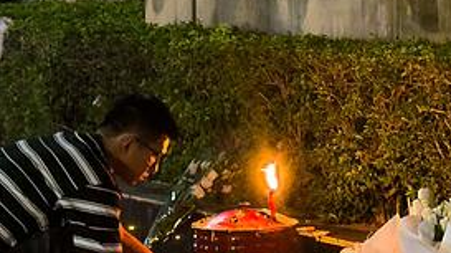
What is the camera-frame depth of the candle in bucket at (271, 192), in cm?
638.3
